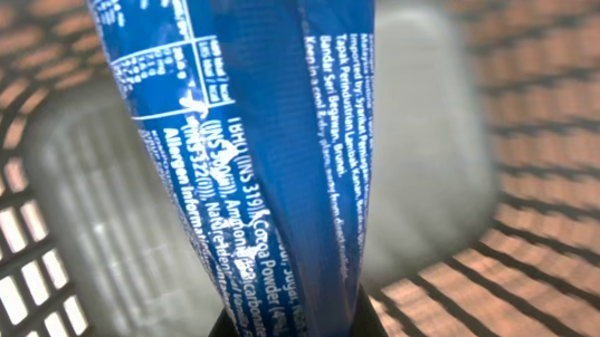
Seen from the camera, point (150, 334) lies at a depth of 10 inches.
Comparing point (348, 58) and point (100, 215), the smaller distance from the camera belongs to point (348, 58).
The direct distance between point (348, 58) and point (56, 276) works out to 9 inches.
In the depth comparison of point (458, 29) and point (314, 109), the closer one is point (314, 109).
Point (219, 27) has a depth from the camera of 2 inches.
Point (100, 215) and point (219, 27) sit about 9 inches from each other.
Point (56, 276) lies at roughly 8 inches from the camera.
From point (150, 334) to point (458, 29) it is 14 inches.
